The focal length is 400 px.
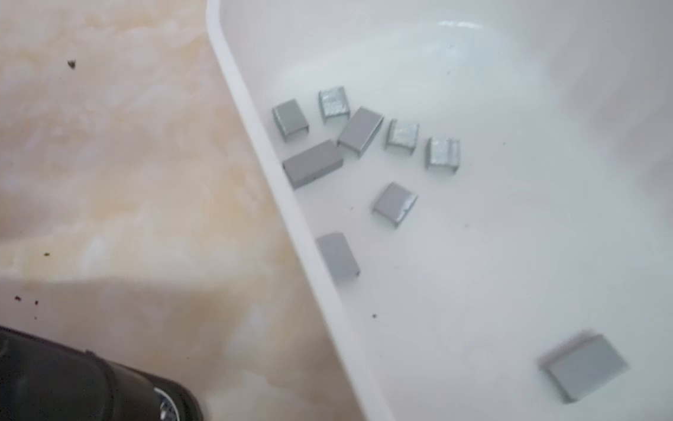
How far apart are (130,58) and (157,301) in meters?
0.150

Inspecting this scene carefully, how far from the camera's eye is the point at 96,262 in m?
0.165

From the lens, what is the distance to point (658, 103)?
18.9 cm

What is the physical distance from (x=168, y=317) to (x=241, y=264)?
3.8 centimetres

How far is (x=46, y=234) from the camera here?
16.9cm

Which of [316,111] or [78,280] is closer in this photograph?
[78,280]

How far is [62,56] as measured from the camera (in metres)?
0.227

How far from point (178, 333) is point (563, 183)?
0.579 feet

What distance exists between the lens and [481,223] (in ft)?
0.619

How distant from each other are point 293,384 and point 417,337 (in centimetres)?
5.1

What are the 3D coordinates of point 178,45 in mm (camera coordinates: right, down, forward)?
(-97, -94, 237)

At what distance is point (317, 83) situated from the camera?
0.227m

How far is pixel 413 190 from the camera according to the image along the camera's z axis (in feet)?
0.639

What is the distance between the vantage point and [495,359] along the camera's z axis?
0.527 ft

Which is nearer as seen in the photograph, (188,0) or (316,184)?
(316,184)

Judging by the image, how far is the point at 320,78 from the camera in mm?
229

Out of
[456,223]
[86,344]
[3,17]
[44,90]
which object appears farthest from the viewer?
[3,17]

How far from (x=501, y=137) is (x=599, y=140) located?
3.7cm

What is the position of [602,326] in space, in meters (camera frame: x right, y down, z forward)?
(0.095, 0.042, 0.171)

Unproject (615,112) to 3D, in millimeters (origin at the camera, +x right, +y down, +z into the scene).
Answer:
(112, -36, 203)

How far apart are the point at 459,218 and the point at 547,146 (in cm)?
5.5

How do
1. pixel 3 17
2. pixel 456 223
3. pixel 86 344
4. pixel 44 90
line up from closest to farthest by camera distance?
pixel 86 344 → pixel 456 223 → pixel 44 90 → pixel 3 17

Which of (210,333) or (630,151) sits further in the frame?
(630,151)
